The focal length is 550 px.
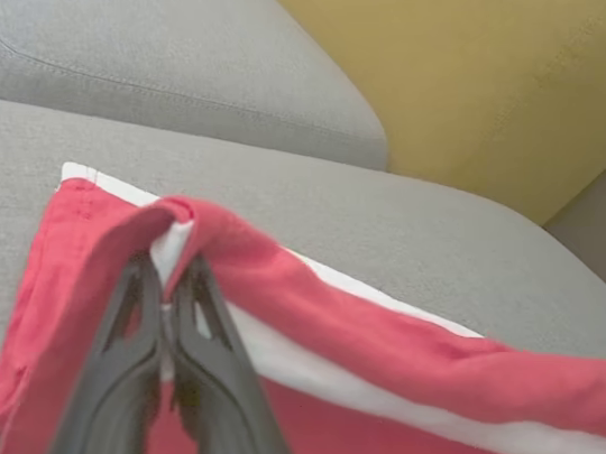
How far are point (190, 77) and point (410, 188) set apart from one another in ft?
0.778

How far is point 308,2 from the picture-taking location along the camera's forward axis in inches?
38.53

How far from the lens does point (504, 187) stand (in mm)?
824

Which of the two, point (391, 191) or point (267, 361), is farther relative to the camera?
point (391, 191)

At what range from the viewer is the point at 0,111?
0.294m

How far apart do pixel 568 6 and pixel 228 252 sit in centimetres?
70.7

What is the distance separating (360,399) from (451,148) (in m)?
0.681

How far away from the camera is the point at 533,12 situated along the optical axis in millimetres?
713

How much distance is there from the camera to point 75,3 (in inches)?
19.74

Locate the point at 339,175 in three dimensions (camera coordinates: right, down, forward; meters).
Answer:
(0.028, -0.043, 0.474)

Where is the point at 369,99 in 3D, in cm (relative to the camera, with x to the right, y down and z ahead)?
(9.4, -18.9, 85.2)

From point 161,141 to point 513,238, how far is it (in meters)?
0.368

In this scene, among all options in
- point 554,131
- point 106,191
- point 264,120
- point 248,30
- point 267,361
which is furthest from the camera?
point 554,131

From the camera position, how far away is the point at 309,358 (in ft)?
0.409

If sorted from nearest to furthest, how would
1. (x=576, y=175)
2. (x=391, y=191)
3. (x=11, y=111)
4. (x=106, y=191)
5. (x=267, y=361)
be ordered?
(x=267, y=361)
(x=106, y=191)
(x=11, y=111)
(x=391, y=191)
(x=576, y=175)

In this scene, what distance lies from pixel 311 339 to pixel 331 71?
2.275ft

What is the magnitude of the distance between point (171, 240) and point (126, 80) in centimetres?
43.5

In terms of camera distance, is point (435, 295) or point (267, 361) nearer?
point (267, 361)

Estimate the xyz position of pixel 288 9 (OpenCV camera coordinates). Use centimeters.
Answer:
(-2.6, -39.5, 101.2)

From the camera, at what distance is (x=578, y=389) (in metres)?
0.190

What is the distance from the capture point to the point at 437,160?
0.789 m

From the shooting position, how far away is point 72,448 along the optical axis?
6.0 cm

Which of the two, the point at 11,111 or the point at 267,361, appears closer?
the point at 267,361
